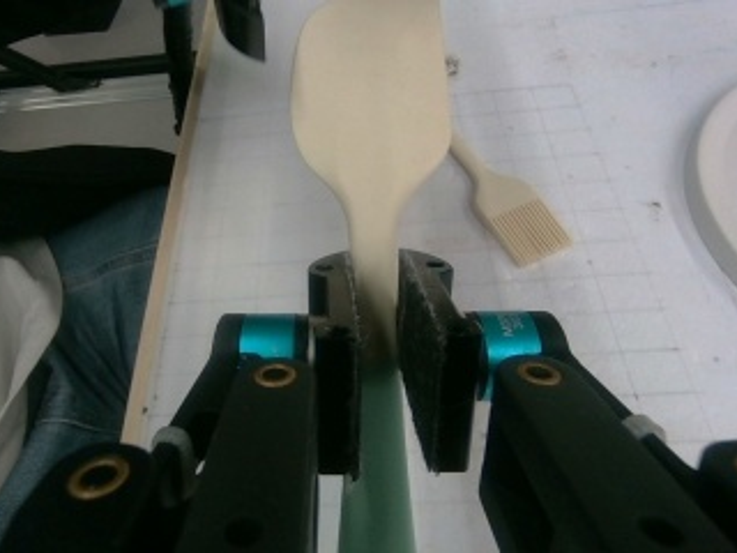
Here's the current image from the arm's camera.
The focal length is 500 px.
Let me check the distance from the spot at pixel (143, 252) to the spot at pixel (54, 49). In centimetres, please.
160 centimetres
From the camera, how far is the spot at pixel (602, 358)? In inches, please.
9 inches
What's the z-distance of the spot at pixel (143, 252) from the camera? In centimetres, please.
35 centimetres
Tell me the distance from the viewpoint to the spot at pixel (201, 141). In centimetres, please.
31 centimetres
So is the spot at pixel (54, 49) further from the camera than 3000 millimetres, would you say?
Nope
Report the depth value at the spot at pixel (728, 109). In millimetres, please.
288 millimetres
